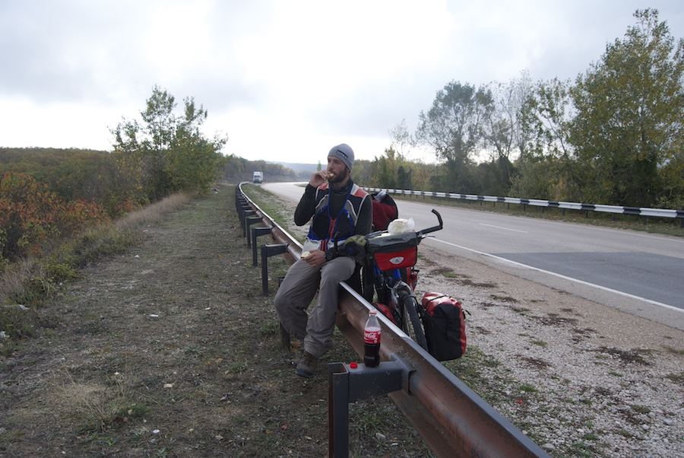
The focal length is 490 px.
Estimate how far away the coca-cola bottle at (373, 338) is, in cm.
261.9
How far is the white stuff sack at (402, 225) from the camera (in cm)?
365.8
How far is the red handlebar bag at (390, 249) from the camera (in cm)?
360.4
